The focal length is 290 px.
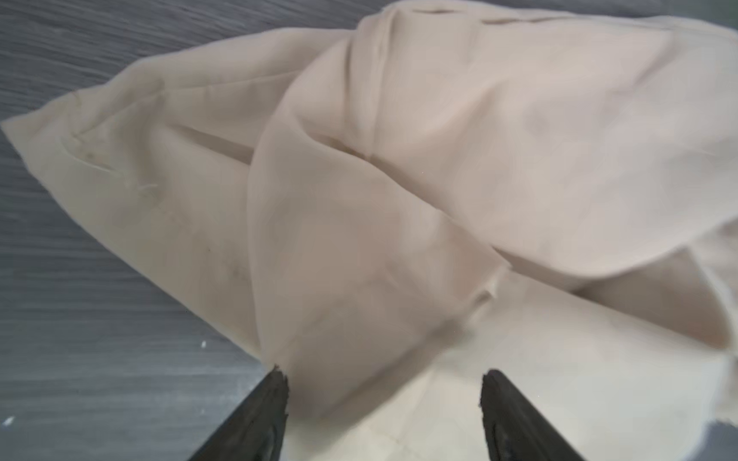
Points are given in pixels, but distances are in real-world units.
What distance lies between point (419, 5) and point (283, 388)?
15.6 centimetres

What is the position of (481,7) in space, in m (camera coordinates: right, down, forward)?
(0.055, -0.101, 0.135)

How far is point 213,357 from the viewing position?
132 millimetres

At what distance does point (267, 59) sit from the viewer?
127 mm

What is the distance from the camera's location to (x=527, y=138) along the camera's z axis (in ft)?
0.455

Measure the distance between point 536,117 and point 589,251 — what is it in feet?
0.219

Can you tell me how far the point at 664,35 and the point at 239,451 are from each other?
281mm

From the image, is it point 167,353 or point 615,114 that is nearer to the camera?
point 167,353

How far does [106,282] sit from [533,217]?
0.616 ft

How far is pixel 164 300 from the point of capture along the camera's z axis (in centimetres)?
12.6

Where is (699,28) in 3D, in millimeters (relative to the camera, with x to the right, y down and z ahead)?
(220, -126, 179)

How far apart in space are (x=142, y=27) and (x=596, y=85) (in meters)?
0.219

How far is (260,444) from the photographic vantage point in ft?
0.257

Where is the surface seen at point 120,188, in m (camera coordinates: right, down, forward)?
(-0.098, -0.016, 0.119)

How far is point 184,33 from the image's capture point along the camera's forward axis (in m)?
0.122

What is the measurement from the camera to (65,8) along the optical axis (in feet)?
0.372

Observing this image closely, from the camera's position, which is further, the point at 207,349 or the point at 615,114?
the point at 615,114

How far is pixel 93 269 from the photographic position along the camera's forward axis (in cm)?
12.0

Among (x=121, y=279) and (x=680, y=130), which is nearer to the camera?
(x=121, y=279)

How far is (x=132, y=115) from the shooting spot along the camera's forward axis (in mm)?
117

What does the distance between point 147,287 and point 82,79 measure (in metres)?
0.079
